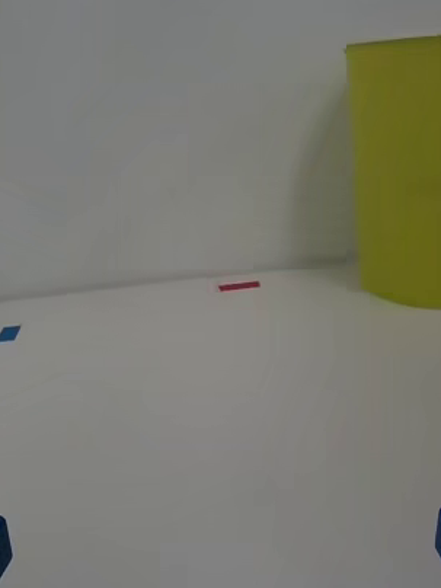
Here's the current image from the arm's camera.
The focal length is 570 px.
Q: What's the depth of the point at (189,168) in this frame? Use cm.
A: 63.5 cm
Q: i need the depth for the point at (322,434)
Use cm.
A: 35.8 cm
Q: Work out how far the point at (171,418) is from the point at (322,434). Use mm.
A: 106 mm
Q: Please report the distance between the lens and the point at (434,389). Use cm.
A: 39.9 cm
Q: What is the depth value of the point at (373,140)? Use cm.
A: 51.3 cm
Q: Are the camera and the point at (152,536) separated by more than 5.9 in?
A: Yep
